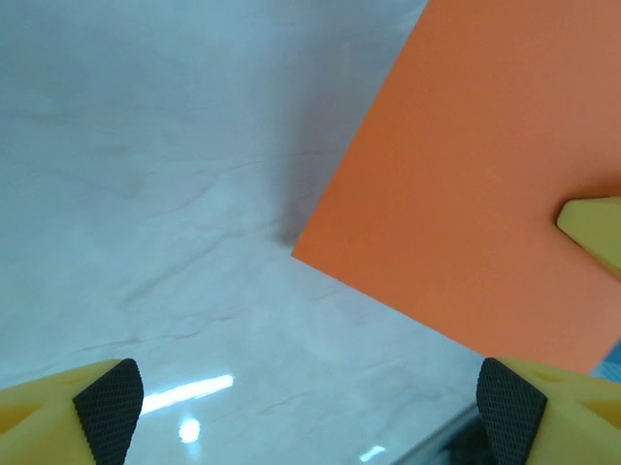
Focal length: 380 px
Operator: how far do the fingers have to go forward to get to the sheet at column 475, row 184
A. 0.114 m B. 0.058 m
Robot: A.
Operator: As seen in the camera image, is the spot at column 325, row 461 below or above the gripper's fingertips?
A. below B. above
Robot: A.
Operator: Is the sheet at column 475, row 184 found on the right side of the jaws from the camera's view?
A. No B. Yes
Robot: B.
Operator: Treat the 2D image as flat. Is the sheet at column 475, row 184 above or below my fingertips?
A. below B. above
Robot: B.
